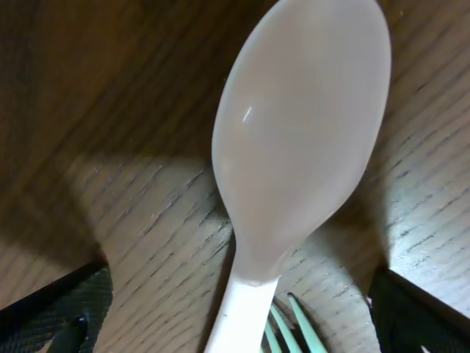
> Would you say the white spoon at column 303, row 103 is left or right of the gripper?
right
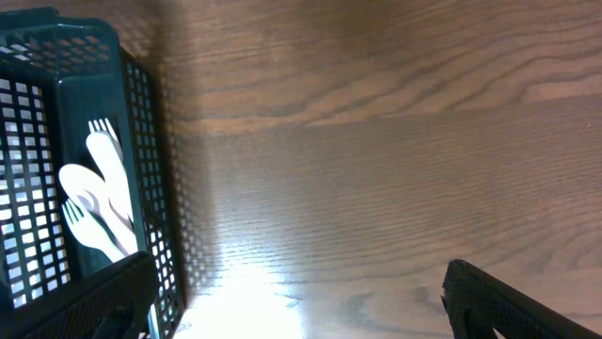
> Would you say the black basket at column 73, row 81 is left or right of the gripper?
left
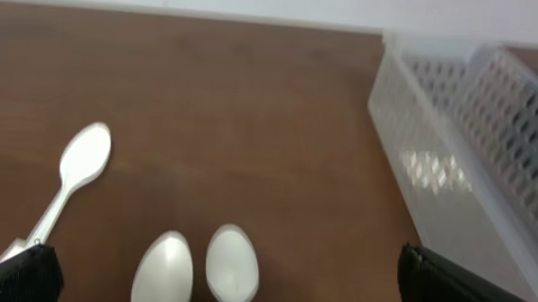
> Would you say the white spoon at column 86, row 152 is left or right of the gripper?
left
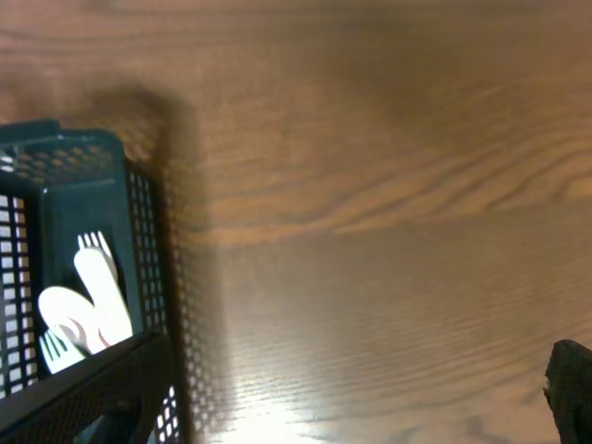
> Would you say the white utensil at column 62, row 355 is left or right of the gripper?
left
